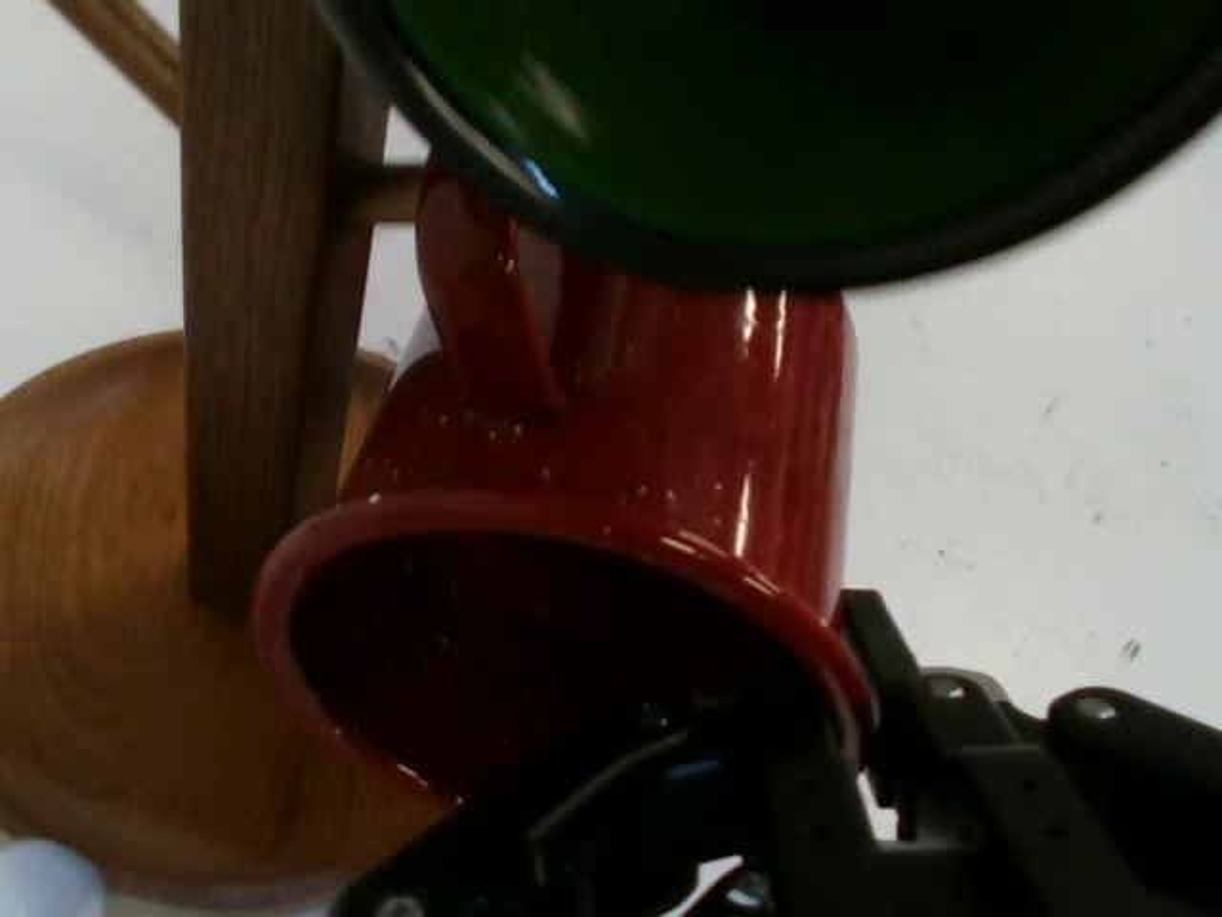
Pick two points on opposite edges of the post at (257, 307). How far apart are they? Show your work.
True size ~ 2.8 cm
Opposite edges: (184, 307), (361, 307)
Size in the image = 361 - 184 = 177 px
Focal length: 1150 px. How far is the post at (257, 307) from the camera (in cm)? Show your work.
Distance from the camera = focal length * true size / size in the image = 1150 * 2.8 / 177 = 18.2 cm
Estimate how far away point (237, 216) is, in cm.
16.7
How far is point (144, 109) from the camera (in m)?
0.374
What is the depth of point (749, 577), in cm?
13.7
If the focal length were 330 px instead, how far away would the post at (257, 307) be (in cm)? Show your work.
Distance from the camera = focal length * true size / size in the image = 330 * 2.8 / 177 = 5.2 cm
